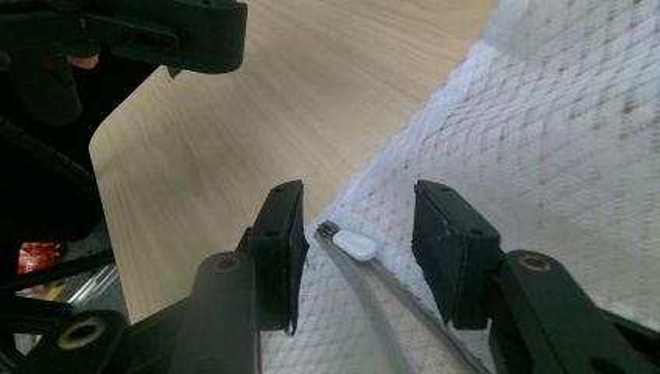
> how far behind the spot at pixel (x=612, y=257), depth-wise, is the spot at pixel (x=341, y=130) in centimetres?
8.1 cm.
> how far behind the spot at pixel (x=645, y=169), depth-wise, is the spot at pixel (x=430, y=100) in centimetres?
5.3 cm.
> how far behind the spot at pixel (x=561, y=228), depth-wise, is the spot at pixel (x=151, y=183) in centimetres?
13.0 cm.
